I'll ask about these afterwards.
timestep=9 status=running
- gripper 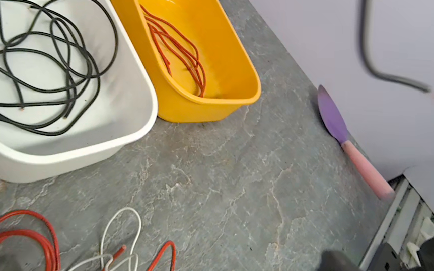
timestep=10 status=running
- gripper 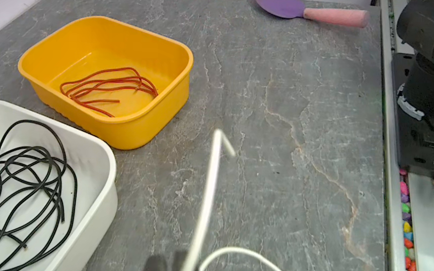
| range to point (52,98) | 41.2 cm |
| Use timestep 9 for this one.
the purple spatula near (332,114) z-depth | 67.7 cm |
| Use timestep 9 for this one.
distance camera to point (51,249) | 26.1 cm |
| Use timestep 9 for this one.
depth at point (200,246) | 36.2 cm |
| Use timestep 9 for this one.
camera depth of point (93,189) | 31.1 cm |
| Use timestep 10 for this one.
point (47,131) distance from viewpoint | 38.1 cm |
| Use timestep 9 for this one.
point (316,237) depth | 48.4 cm |
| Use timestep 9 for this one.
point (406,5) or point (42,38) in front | Point (42,38) |
